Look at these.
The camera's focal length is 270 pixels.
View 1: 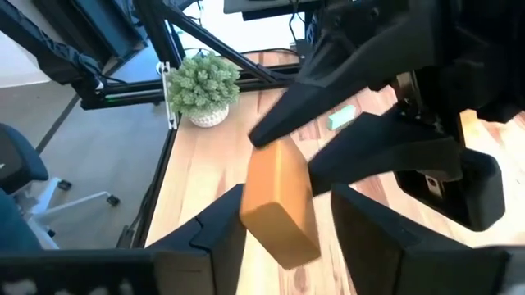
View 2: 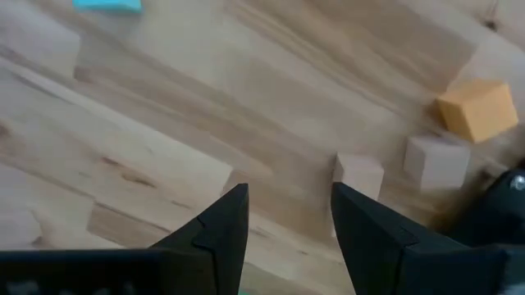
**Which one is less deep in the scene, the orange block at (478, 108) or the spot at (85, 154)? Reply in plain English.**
That's the orange block at (478, 108).

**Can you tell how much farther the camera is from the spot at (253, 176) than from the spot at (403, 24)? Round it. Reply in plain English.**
By about 5 centimeters.

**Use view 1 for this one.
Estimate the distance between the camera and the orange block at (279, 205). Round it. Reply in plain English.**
Its depth is about 8 centimeters.

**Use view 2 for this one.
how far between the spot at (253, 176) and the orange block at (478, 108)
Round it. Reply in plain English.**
Close to 17 centimeters.

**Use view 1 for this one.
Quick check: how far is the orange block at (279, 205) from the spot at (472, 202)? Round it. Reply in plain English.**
About 12 centimeters apart.

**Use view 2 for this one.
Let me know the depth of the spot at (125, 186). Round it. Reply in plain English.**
Around 24 centimeters.

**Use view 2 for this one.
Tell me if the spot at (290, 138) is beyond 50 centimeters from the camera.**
No

